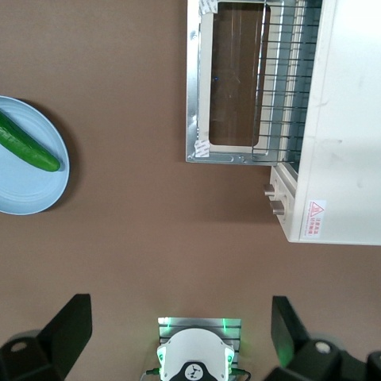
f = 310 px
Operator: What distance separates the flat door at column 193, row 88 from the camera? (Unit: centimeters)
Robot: 50.8 centimeters.
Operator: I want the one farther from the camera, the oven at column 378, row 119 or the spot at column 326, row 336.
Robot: The spot at column 326, row 336, by depth.
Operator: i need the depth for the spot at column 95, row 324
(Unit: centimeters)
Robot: Its depth is about 73.9 centimeters.
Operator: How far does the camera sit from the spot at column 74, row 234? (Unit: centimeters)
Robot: Depth: 65.5 centimeters.
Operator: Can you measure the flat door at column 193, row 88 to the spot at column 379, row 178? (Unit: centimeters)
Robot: I get 31.1 centimeters.
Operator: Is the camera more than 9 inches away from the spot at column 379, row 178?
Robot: yes
